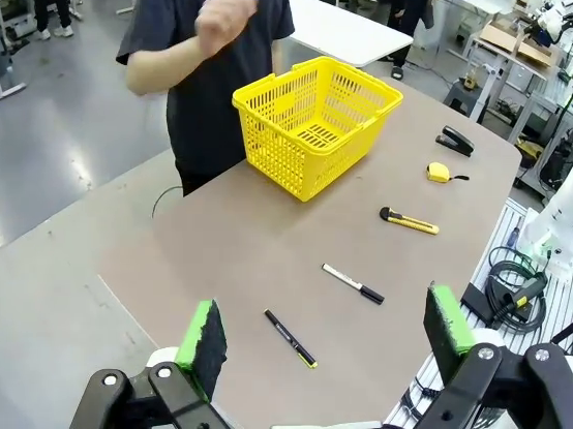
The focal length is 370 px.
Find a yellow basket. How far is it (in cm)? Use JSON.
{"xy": [312, 119], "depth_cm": 104.6}
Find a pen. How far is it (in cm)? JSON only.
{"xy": [303, 354], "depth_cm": 59.3}
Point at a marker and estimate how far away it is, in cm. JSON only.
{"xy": [367, 292], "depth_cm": 69.6}
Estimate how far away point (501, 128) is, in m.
2.866
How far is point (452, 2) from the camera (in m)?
3.571
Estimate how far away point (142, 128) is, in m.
2.376
